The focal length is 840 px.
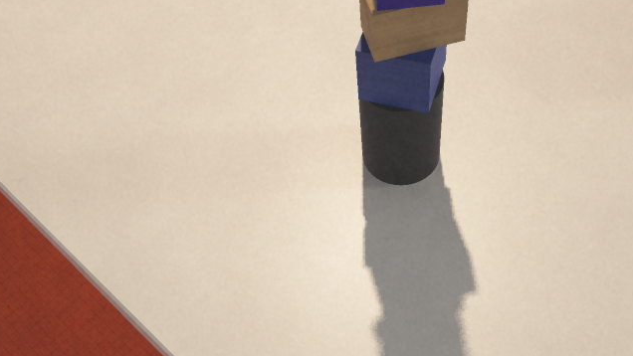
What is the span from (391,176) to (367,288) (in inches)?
3.17

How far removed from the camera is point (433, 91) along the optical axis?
19.72 inches

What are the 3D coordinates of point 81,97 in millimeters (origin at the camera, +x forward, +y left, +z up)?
(639, 179, 61)

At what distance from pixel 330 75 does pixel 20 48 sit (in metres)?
0.26

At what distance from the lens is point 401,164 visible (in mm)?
550

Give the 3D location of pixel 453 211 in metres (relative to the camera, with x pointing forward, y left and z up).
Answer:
(0.556, -0.090, -0.022)

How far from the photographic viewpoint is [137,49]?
662 mm

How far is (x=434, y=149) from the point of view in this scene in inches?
21.80

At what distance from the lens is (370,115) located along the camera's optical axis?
1.709ft

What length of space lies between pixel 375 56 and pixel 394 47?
0.01 m

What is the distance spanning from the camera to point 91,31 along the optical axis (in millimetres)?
678

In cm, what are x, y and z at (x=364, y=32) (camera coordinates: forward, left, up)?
(47.8, -2.7, 8.3)

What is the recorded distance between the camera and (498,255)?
0.54m

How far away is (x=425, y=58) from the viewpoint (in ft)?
1.54

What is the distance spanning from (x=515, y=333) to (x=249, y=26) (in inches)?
12.50

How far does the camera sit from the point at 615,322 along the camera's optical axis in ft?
1.65
